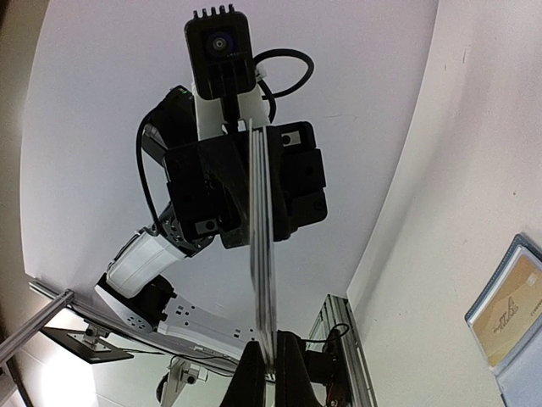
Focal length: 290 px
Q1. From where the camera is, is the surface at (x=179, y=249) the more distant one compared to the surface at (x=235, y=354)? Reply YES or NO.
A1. NO

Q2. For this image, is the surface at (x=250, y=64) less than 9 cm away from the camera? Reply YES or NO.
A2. NO

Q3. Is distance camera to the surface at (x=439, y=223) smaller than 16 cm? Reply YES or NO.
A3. NO

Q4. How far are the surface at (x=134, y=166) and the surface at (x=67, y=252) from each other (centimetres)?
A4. 36.6 cm

